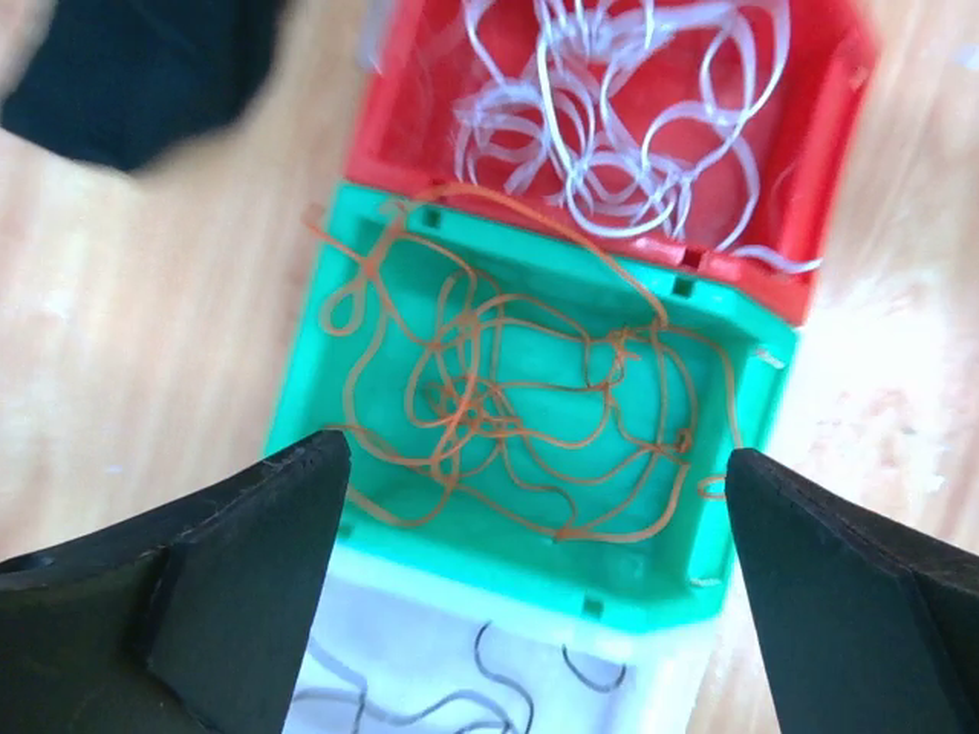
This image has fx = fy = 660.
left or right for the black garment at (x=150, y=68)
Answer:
For alignment with the black garment at (x=150, y=68), the direction of travel is left.
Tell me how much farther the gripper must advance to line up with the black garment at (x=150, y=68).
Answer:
The black garment at (x=150, y=68) lies ahead of the gripper tips, along the gripper axis, by 178 mm.
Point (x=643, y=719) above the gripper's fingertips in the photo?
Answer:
No.
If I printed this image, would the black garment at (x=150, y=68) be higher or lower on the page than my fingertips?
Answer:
In the image, the black garment at (x=150, y=68) appears higher than the fingertips.
